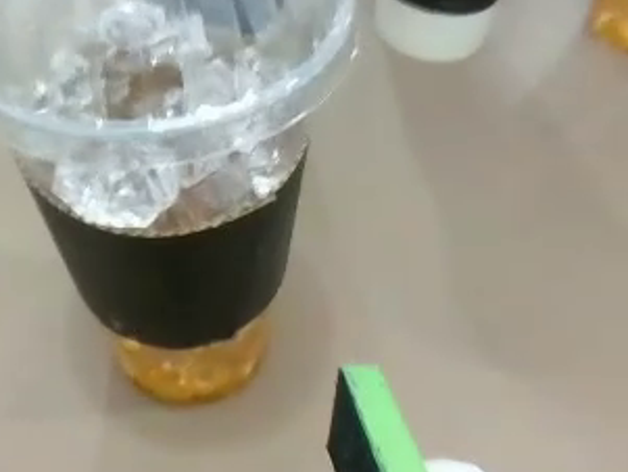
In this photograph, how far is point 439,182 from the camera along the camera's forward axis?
1.091ft

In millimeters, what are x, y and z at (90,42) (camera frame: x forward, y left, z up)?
(132, 41, 36)

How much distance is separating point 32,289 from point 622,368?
0.232 m

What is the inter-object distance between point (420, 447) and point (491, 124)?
6.78 inches

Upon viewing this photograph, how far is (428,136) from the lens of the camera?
0.350m

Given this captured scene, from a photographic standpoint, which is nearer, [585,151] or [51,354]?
[51,354]

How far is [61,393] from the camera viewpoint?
0.253 metres

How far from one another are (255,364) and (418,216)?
0.338 feet

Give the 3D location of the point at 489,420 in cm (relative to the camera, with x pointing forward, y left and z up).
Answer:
(26.1, -6.3, -6.6)

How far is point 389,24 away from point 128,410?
0.241 meters

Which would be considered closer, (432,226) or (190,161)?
(190,161)

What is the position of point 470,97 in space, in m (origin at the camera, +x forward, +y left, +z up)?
(0.370, -0.080, 0.068)

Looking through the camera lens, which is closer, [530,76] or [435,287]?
[435,287]

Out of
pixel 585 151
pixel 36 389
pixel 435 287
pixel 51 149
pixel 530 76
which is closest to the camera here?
pixel 51 149

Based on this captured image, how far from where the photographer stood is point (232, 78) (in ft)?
0.454

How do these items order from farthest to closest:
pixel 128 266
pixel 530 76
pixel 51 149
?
pixel 530 76, pixel 128 266, pixel 51 149

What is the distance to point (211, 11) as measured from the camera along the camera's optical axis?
137mm

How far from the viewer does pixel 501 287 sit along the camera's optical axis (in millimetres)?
299

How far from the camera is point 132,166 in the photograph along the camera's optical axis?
0.455 ft

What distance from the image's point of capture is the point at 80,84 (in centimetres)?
13.2

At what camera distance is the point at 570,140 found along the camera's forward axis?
35.6cm

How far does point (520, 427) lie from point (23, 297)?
0.191 meters
